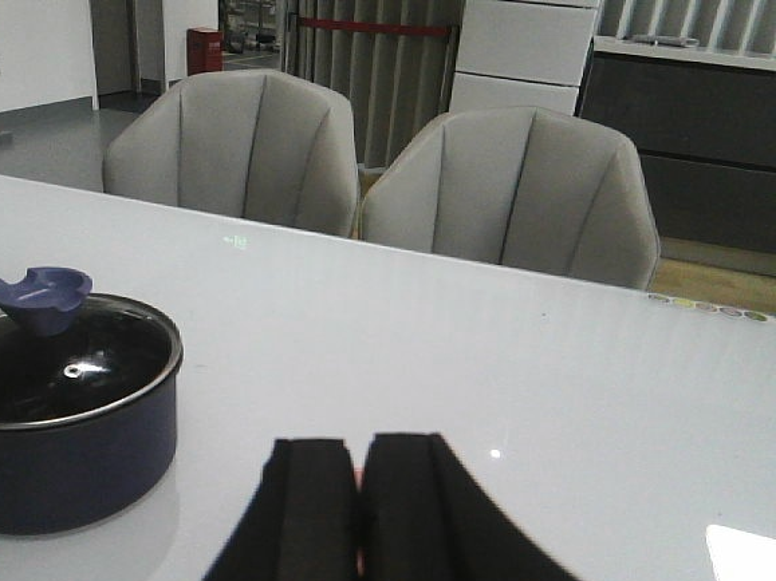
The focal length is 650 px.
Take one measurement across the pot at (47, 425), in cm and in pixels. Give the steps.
Physical size ≈ 16.9 cm
Edges: (50, 268), (50, 532)
Size in pixels = 532 − 268 = 264 px
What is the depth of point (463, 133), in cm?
112.7
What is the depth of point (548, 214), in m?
1.10
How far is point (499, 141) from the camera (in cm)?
112.6
